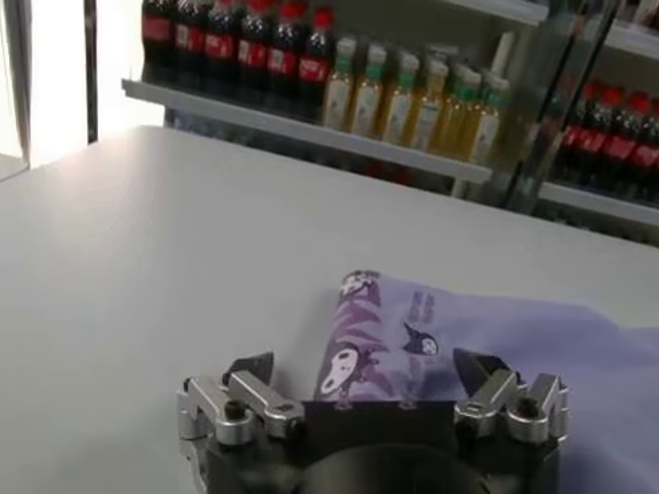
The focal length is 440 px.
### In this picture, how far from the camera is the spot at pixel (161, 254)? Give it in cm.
30.9

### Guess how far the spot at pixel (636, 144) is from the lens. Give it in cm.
105.0

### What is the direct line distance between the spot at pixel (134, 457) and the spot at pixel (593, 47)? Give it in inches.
40.0

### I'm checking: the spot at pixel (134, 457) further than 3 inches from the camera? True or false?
true

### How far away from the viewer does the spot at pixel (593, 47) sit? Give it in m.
0.853

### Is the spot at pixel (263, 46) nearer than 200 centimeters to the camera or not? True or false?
true

